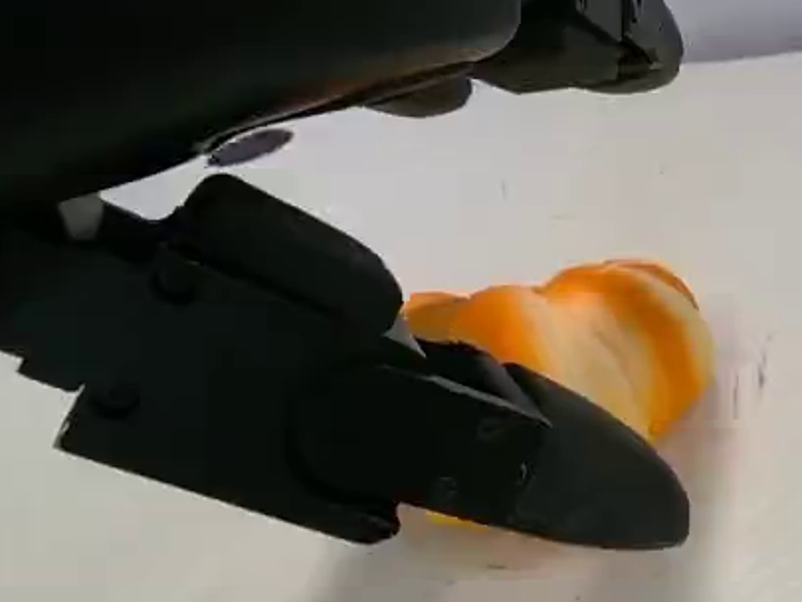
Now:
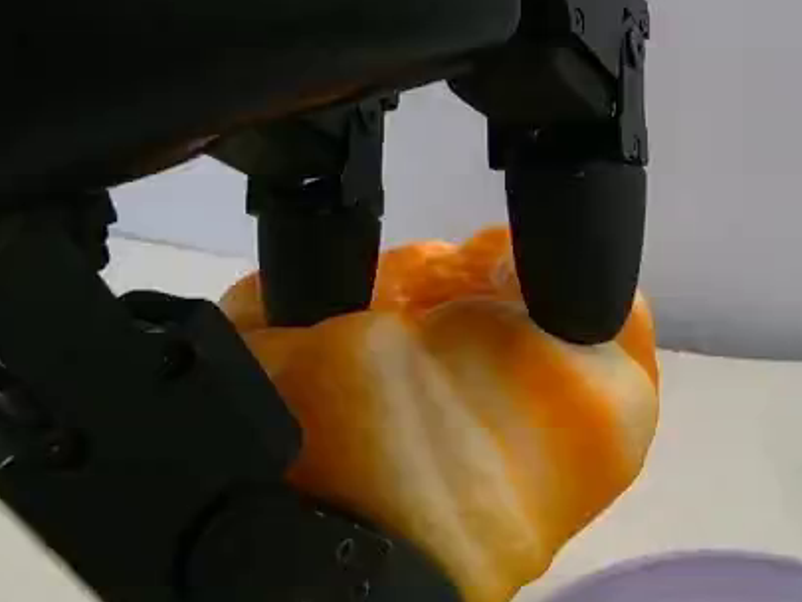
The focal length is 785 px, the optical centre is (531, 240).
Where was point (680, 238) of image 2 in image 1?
out of view
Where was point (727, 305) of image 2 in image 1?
out of view
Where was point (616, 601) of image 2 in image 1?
out of view
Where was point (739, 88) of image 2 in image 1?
out of view
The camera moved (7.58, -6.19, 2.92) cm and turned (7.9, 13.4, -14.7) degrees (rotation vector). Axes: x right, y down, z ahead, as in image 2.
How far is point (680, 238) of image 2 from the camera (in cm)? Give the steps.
Match in image 1: out of view, so can't triangulate
Depth ~ 45.3 cm
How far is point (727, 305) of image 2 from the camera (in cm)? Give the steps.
Match in image 1: out of view, so can't triangulate
Depth ~ 46.7 cm
